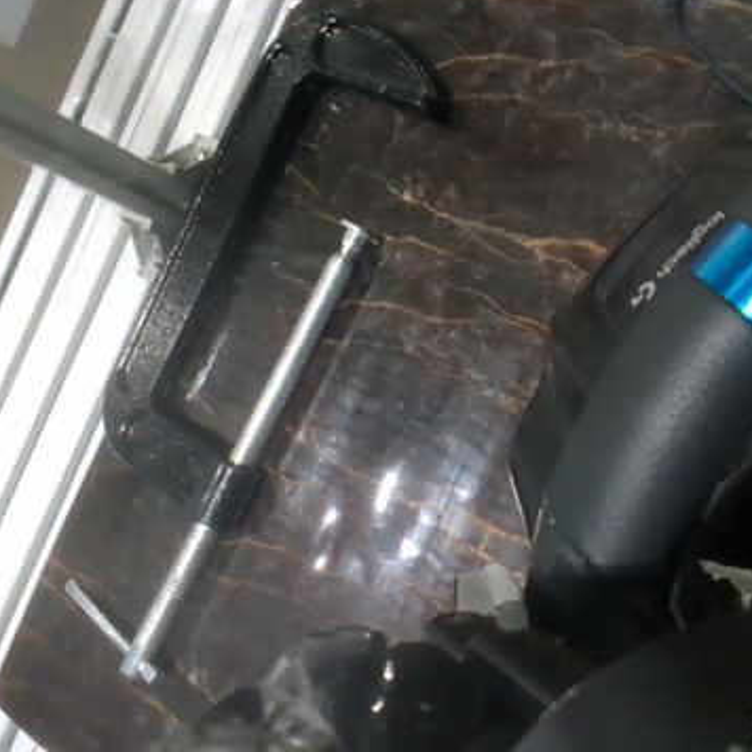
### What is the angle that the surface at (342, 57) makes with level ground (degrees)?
2

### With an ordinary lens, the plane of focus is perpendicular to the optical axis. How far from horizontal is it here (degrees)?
33

